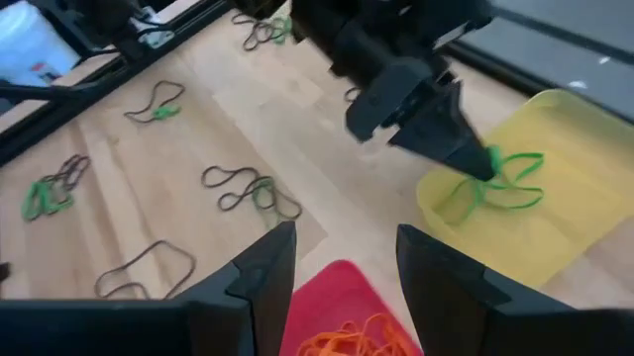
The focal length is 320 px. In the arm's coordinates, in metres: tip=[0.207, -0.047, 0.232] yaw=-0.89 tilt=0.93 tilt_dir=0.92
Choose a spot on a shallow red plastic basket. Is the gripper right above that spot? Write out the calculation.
Shallow red plastic basket: pixel (335, 300)
Spot straight below the gripper: (406, 321)
Gap right in the image ≈ -0.066 m
Gap up in the image ≈ 0.020 m
Image right, in the arm's axes = (cos(yaw), sin(yaw)) = (cos(-0.89), sin(-0.89)) = (0.629, -0.777)
Image up, in the arm's axes = (-sin(yaw), cos(yaw)) = (0.777, 0.629)
Move = gap right × image right + gap up × image up = -0.066 × (0.629, -0.777) + 0.020 × (0.777, 0.629) = (-0.026, 0.064) m
Target = tip + move = (0.207, -0.047) + (-0.026, 0.064) = (0.181, 0.017) m
Length of the move = √((-0.026)² + 0.064²) = 0.069 m
Lined up (within 0.02 m)? 0.069 ≥ 0.02, so no
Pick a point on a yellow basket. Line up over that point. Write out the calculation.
Yellow basket: pixel (527, 242)
Spot straight below the gripper: (406, 321)
Gap right in the image ≈ 0.125 m
Gap up in the image ≈ 0.067 m
Image right, in the arm's axes = (cos(yaw), sin(yaw)) = (cos(-0.89), sin(-0.89)) = (0.629, -0.777)
Image up, in the arm's axes = (-sin(yaw), cos(yaw)) = (0.777, 0.629)
Move = gap right × image right + gap up × image up = 0.125 × (0.629, -0.777) + 0.067 × (0.777, 0.629) = (0.131, -0.055) m
Target = tip + move = (0.207, -0.047) + (0.131, -0.055) = (0.338, -0.102) m
Length of the move = √(0.131² + (-0.055)²) = 0.142 m
Lined up already (within 0.02 m)? 0.142 ≥ 0.02, so no
